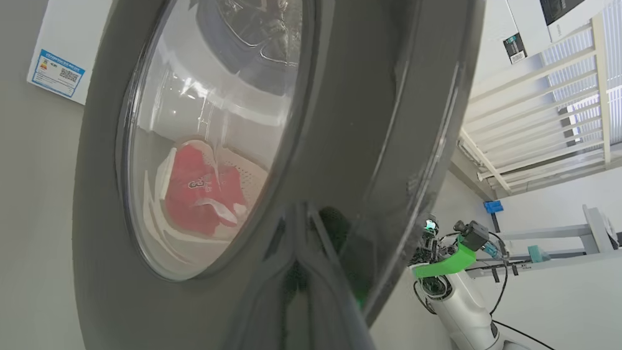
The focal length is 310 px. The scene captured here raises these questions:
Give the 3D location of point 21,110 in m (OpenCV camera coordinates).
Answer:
(-0.506, -0.112, 0.494)

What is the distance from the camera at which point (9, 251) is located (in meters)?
0.44

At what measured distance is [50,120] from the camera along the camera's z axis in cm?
52.4

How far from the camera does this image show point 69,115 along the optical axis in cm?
55.2

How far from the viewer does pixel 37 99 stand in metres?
0.52

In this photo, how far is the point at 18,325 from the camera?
0.42 meters

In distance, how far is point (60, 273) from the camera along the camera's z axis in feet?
1.58

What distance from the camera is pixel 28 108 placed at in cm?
50.3

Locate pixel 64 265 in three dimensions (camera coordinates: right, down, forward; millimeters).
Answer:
(-407, 151, 487)

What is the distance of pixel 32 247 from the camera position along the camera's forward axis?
462 millimetres

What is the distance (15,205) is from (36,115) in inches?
6.49

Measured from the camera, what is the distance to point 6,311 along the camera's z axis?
0.42 meters

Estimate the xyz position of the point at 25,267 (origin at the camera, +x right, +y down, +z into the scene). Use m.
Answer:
(-0.440, 0.144, 0.448)
